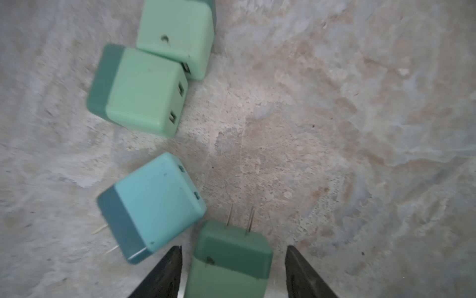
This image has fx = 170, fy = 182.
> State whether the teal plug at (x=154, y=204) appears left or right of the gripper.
left
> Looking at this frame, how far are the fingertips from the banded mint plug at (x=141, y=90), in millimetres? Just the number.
101
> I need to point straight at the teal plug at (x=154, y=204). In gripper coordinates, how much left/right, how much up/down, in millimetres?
41 left / 28 up
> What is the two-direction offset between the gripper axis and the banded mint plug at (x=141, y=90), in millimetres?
52 left / 78 up
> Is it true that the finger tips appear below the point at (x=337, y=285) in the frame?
no
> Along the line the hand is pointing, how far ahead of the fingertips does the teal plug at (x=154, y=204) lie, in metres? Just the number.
0.006
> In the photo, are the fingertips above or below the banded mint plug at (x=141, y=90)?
below
